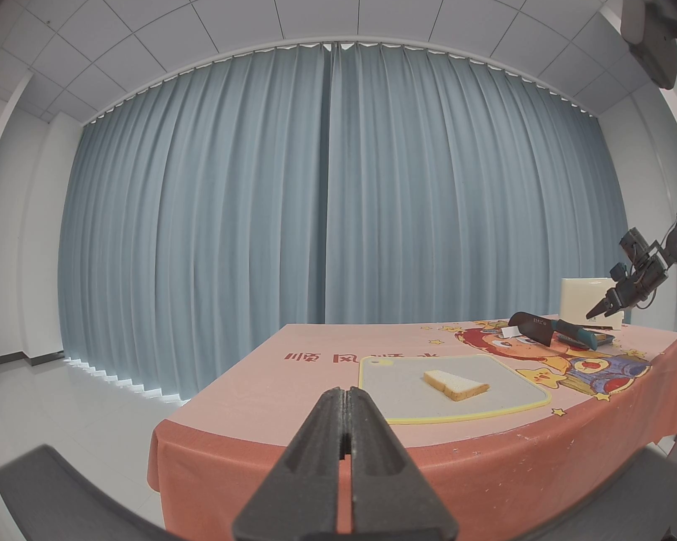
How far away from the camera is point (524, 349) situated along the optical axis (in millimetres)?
369

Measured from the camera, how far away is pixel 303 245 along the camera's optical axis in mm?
1219

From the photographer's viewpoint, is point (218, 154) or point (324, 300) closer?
point (324, 300)

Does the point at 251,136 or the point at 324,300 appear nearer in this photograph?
the point at 324,300

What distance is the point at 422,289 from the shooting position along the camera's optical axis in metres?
1.220

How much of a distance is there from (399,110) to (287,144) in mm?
806

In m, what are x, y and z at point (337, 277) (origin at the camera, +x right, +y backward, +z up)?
(-0.004, -1.217, -0.040)

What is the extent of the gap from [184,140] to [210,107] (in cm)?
33.2

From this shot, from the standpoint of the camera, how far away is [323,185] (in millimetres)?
1253

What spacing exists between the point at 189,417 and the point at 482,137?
77.80 inches

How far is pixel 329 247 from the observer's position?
1202mm

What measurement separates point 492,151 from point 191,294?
89.82 inches

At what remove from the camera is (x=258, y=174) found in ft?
4.177

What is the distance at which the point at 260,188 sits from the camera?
1269 millimetres

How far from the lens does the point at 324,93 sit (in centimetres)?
129.4

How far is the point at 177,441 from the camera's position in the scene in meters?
0.142

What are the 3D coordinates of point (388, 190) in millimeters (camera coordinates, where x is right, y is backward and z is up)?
(299, -1262, 483)

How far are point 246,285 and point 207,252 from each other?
1.187ft

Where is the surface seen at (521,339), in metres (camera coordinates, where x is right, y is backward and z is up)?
(0.466, -0.435, -0.170)

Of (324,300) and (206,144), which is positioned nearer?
(324,300)

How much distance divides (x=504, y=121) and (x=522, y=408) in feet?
6.690
